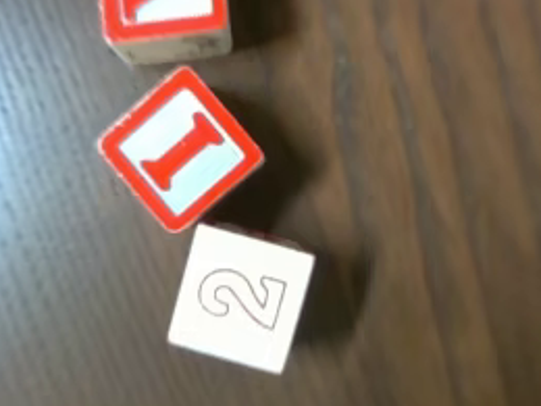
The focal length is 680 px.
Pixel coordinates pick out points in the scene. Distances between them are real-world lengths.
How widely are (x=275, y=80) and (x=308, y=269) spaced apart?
0.06m

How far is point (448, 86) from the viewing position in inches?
7.57

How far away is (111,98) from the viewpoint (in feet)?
0.63

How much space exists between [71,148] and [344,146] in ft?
0.25

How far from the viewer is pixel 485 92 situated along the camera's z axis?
19.3 centimetres

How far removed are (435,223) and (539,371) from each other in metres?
0.05

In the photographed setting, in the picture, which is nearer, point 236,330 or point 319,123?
point 236,330

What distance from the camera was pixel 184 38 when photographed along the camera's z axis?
16.7 cm

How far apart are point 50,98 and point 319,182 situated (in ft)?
0.26

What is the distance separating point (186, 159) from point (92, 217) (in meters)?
0.05

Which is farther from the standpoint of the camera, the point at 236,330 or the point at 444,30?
the point at 444,30

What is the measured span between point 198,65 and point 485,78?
0.261 ft

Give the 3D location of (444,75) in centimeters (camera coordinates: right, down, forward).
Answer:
(4.8, -3.5, 19.2)

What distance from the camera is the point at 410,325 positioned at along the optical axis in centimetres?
19.3

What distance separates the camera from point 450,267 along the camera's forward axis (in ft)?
0.63

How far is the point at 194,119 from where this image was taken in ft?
0.53

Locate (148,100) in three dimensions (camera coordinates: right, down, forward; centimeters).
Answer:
(-2.9, -2.4, 16.1)

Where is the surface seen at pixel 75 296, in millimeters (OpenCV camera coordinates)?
(-57, 27, 192)

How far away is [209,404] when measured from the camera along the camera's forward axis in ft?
0.63

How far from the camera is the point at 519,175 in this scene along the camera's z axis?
193 mm
